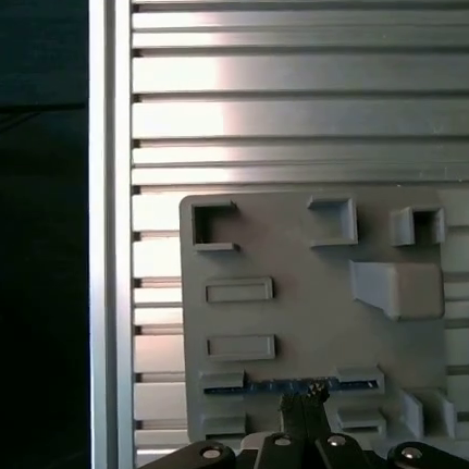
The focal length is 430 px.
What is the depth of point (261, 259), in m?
0.36
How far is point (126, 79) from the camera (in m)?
0.37
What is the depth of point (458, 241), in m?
0.37
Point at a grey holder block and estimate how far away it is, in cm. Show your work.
Pixel: (407, 291)
Endpoints: (396, 320), (397, 263)
Size in pixels = √((397 - 396)² + (320 - 263)²) = 57 px
Real size ≈ 2.9 cm
Depth = focal length · real size / size in pixels = 430 · 2.9 / 57 = 21.9 cm
